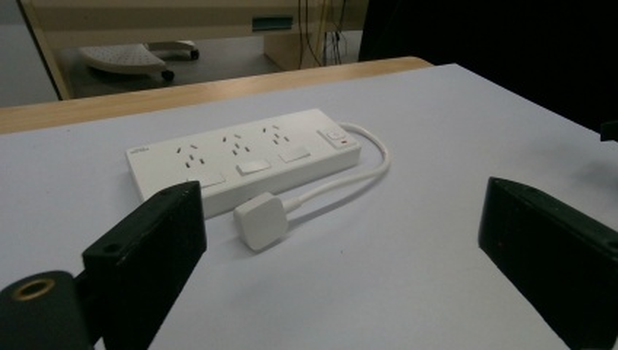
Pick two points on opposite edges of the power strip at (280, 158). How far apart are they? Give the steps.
True span ≈ 21.1 cm
Edges: (138, 189), (358, 142)
Span in pixels = √((358 − 138)² + (189 − 142)²) = 225 px
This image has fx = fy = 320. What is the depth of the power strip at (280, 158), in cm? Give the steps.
Depth = focal length × true span ÷ span in pixels = 320 × 21.1 ÷ 225 = 30.0 cm
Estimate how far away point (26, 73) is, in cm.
114.5
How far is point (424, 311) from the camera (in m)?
0.229
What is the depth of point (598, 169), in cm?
41.3
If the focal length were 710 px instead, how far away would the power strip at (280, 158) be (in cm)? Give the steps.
Depth = focal length × true span ÷ span in pixels = 710 × 21.1 ÷ 225 = 66.6 cm
